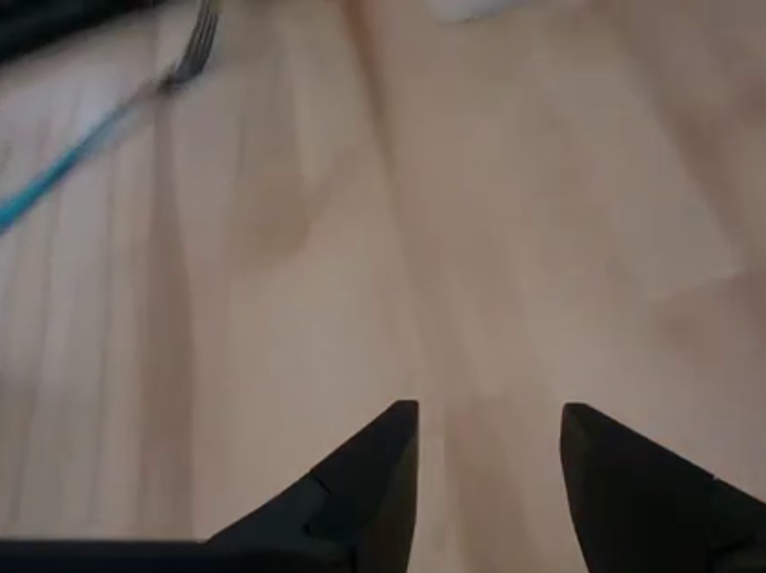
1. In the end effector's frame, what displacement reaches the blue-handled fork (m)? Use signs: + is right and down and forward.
[-0.285, -0.003, 0.271]
